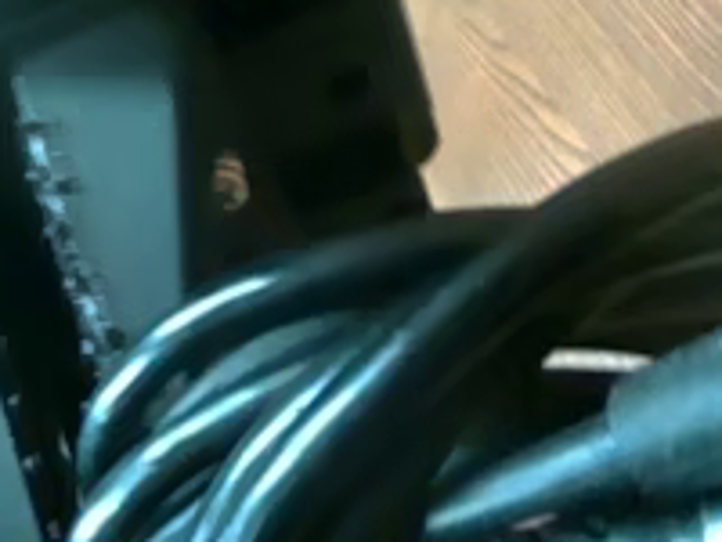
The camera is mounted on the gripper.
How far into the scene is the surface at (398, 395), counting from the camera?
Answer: Around 0.082m.
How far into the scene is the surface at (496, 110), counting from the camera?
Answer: Around 0.656m.
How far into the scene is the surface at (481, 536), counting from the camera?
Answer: Around 0.082m.
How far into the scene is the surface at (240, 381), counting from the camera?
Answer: Around 0.090m.
